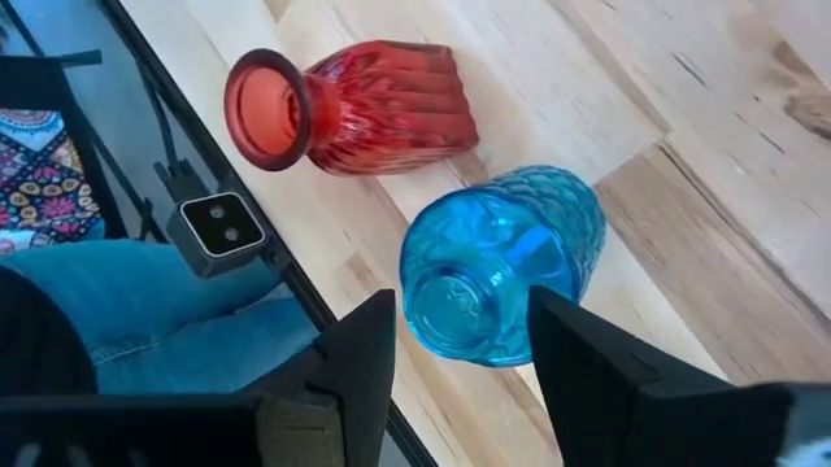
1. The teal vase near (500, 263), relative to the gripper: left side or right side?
Right.
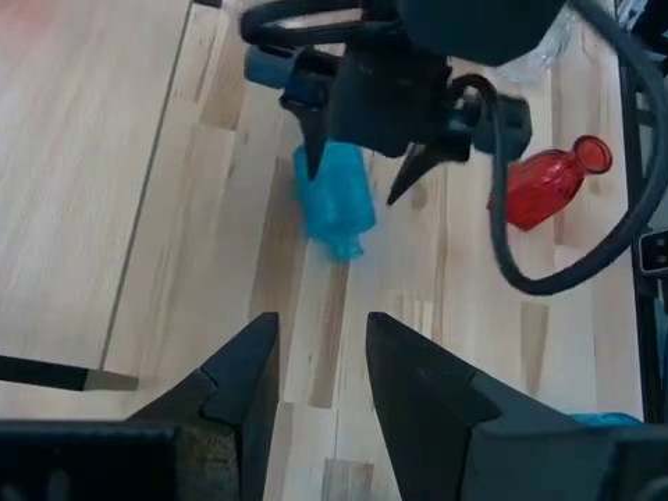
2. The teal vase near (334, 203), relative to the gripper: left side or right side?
Right.
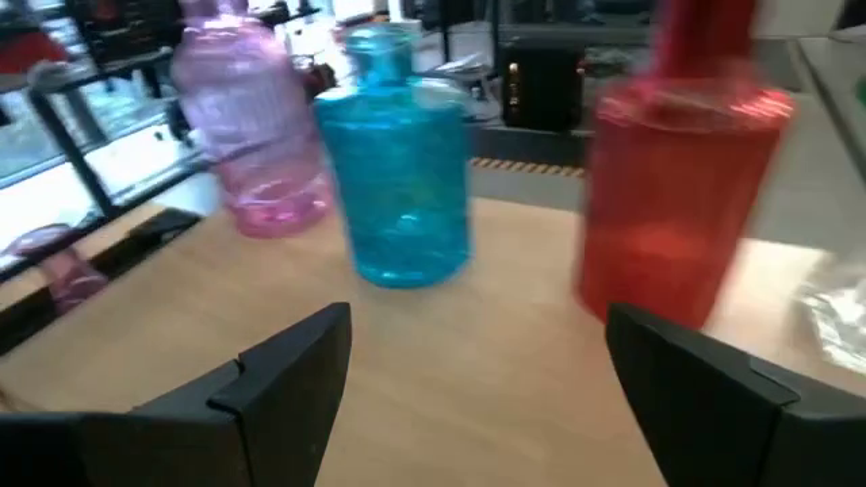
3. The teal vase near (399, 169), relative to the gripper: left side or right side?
Left.
